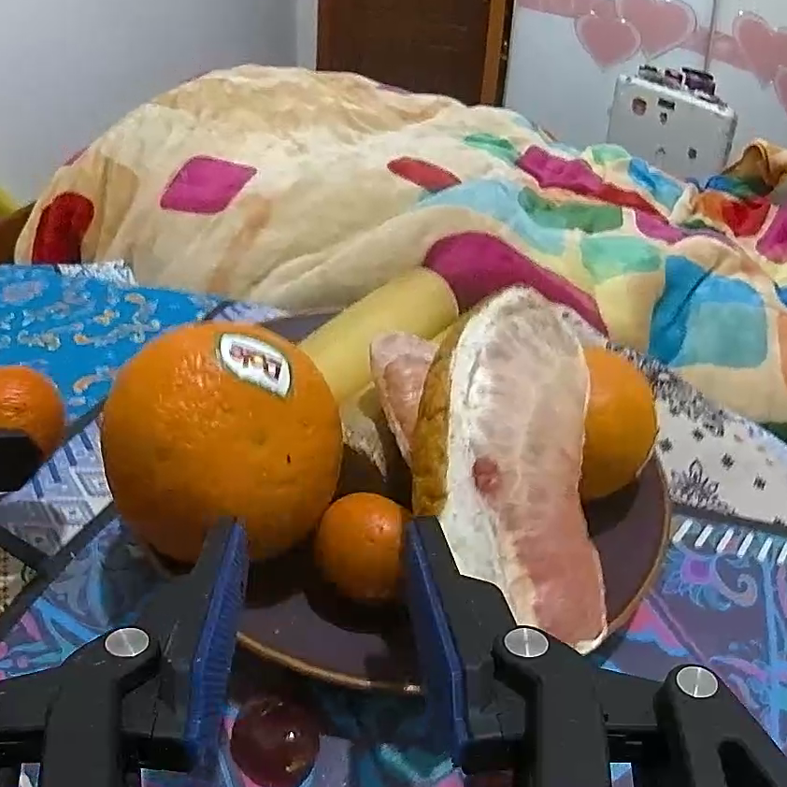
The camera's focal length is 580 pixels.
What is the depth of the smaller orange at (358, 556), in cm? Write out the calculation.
Actual size ≈ 3.0 cm
Endpoints: (353, 600), (366, 492)
Size in the image = √((366 - 353)² + (600 - 492)²) = 109 px
Depth = focal length × actual size / size in the image = 580 × 3.0 / 109 = 16.0 cm
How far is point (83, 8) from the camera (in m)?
1.255
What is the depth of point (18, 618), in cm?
15.6
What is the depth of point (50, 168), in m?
1.387
